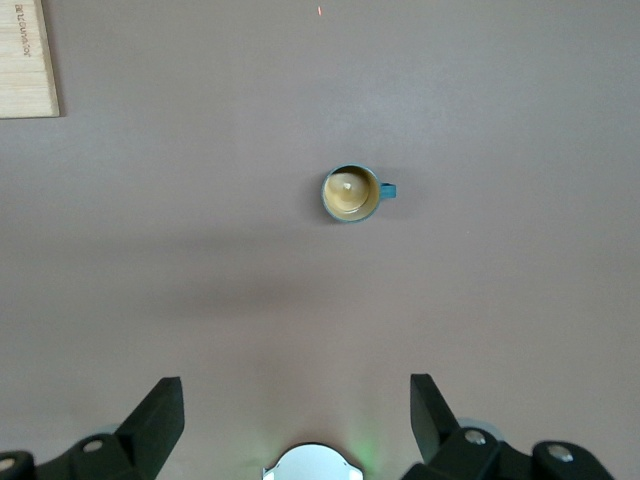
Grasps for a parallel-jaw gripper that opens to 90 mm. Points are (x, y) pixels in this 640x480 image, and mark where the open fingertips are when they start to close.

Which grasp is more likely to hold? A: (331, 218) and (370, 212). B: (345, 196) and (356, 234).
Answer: B

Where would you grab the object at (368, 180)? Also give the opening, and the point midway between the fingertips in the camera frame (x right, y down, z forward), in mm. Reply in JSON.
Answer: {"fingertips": [[355, 198], [373, 221]], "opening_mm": 46, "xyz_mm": [67, -51, 624]}

